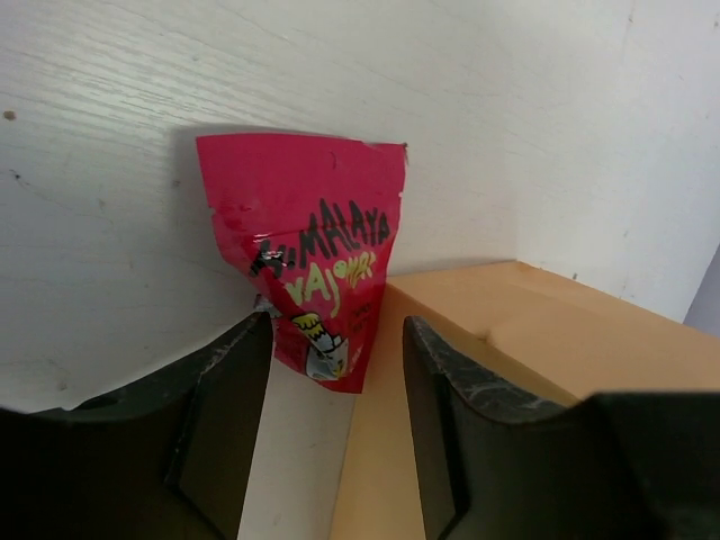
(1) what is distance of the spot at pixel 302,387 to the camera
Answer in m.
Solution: Approximately 0.185 meters
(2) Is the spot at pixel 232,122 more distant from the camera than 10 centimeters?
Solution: Yep
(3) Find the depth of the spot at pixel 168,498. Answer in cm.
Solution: Approximately 6.9 centimeters
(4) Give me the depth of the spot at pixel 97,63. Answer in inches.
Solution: Approximately 4.1 inches
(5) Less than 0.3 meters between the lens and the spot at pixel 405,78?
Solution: Yep
